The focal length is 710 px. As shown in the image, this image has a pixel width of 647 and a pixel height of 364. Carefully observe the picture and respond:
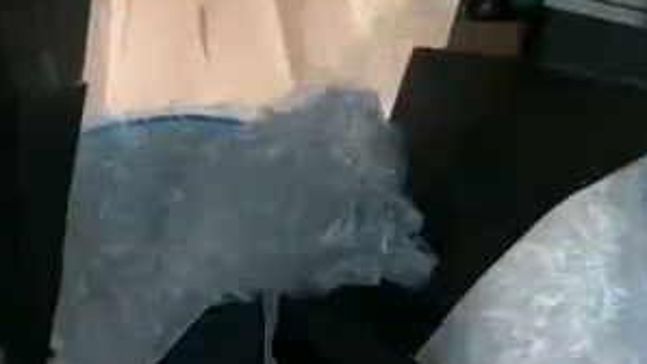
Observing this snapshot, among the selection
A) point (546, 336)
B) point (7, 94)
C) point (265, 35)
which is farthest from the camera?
point (265, 35)

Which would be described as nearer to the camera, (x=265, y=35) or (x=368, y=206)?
(x=368, y=206)

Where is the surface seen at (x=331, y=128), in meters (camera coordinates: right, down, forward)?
(0.001, -0.008, 0.113)

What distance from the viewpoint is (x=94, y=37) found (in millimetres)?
310

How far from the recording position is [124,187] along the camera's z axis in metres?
0.121

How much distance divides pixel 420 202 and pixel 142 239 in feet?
0.149

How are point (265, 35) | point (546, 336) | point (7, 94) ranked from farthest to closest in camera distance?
point (265, 35) → point (546, 336) → point (7, 94)

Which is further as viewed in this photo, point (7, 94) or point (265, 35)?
point (265, 35)

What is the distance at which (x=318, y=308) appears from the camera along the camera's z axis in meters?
0.096

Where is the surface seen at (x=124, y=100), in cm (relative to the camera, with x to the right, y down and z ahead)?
(-8.3, -3.4, 28.4)

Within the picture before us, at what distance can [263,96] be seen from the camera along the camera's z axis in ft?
1.024

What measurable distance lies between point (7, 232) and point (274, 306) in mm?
43

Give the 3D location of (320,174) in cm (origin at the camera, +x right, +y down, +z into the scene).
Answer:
(-0.1, -0.1, 10.9)

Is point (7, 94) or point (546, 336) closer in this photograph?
point (7, 94)

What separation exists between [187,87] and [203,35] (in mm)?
44

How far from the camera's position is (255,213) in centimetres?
10.9

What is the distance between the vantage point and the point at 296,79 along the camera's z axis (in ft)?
1.079

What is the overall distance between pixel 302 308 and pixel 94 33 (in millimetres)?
255

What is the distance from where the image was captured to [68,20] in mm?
111

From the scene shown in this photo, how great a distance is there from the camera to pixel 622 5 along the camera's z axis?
0.096m

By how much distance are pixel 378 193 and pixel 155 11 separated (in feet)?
0.858

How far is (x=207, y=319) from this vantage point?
0.089m
